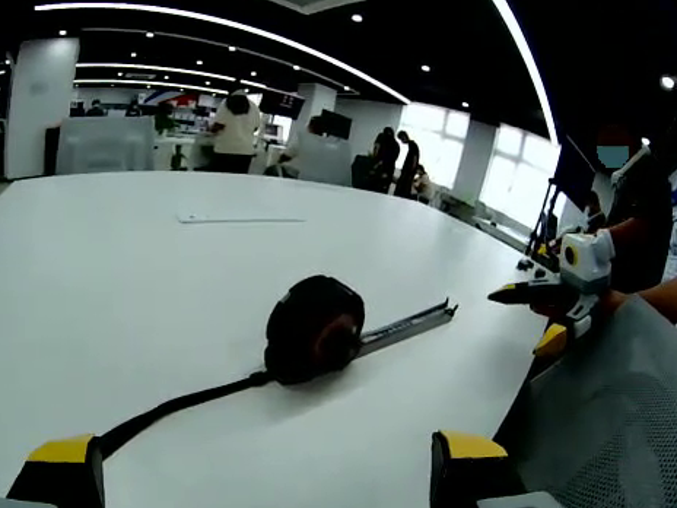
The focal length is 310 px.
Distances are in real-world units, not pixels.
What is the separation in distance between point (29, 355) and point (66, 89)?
220.79 inches

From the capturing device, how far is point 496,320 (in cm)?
50.6

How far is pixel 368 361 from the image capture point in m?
0.30

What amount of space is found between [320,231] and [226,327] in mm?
415

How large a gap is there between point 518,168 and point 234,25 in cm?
526.9

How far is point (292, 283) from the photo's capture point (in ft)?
1.34

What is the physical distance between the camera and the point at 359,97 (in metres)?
6.92

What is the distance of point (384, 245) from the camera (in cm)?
71.1

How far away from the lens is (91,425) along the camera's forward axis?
132 mm

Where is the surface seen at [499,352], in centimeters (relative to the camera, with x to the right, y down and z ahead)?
(24.3, 13.4, 39.7)

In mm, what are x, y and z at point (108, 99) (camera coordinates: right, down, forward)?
(-4705, -3575, 4773)

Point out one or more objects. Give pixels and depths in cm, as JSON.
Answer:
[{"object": "case", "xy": [315, 329], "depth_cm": 22.6}]

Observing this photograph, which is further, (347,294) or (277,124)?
(277,124)

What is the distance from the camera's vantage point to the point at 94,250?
1.103 ft

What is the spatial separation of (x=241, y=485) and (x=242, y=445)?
31 millimetres

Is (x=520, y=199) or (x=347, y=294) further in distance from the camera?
(x=520, y=199)

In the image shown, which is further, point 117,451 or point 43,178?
point 43,178

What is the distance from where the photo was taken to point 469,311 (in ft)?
1.64
